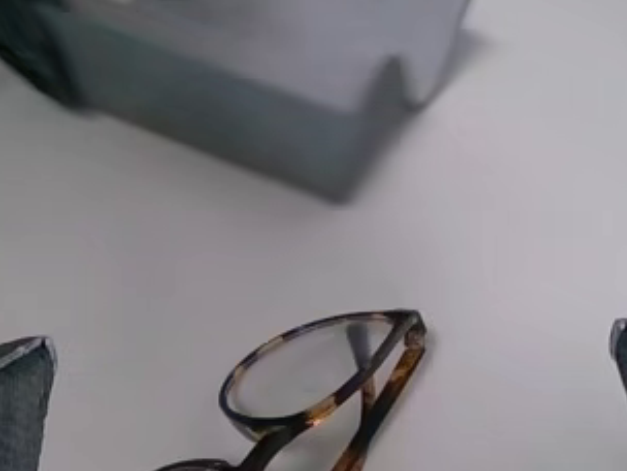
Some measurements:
depth from camera for the point at (151, 143)
(Unit: centimetres) Round it. Use a full sentence.
Answer:
The camera sees the point at (151, 143) at a depth of 30 centimetres.
What's the range from the camera to the point at (345, 186) (centimetres)? Round it. Tell me briefly.
Answer:
The point at (345, 186) is at a depth of 29 centimetres.
how far is it the point at (345, 186) to the point at (151, 143)
(Unit: centimetres) Round it. Use a full sentence.
Answer:
The Euclidean distance from the point at (345, 186) to the point at (151, 143) measures 7 centimetres.
Distance from the point at (281, 236) to the point at (306, 203) (centimetres)? Round it. Use a full sentence.
Answer:
A string stretched from the point at (306, 203) to the point at (281, 236) would measure 2 centimetres.
closer to camera: the point at (306, 203) or the point at (273, 348)? Use a full sentence.
Answer:
Of the point at (306, 203) and the point at (273, 348), nearest the camera position is the point at (273, 348).
I want the one farther from the camera, the point at (281, 236) or the point at (483, 69). Use a full sentence.
Answer:
Depth comparison of the point at (281, 236) and the point at (483, 69): the farther is the point at (483, 69).
